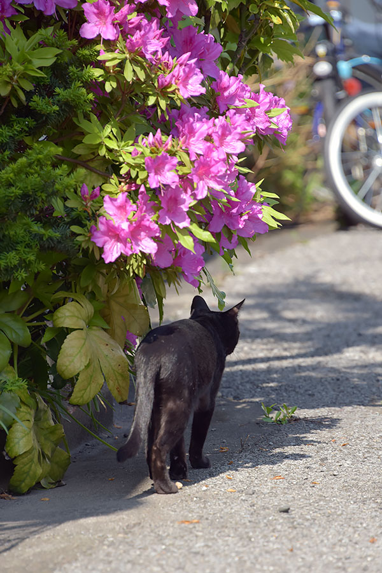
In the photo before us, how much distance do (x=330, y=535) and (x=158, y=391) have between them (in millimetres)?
951

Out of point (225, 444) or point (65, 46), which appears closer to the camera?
point (65, 46)

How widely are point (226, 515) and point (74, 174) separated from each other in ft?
3.89

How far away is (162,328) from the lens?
16.4 feet

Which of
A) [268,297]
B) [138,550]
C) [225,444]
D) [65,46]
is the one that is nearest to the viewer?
[138,550]

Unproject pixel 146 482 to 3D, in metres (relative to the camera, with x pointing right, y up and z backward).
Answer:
(-0.16, -0.72, -5.20)

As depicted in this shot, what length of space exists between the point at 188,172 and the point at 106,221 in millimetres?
296

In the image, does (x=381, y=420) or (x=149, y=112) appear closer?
(x=149, y=112)

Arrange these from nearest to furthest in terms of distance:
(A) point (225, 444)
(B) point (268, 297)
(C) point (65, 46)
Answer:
1. (C) point (65, 46)
2. (A) point (225, 444)
3. (B) point (268, 297)

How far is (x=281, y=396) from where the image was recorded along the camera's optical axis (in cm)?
761

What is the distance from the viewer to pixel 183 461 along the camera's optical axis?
5141 millimetres

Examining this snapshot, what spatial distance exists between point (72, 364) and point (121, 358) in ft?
0.99

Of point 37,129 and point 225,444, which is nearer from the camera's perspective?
point 37,129

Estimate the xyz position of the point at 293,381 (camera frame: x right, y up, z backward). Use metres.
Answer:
(0.58, -0.54, -8.12)

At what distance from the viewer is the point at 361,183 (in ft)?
49.1

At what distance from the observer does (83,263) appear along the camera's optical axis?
4.91m

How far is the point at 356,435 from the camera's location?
6090mm

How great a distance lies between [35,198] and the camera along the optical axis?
444 centimetres

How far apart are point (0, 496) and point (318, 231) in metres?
11.1

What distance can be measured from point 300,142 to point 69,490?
37.2 feet

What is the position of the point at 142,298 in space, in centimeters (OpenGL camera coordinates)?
(-20, -5, -582)

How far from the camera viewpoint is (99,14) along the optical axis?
14.5 ft

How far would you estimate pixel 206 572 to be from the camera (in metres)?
3.64
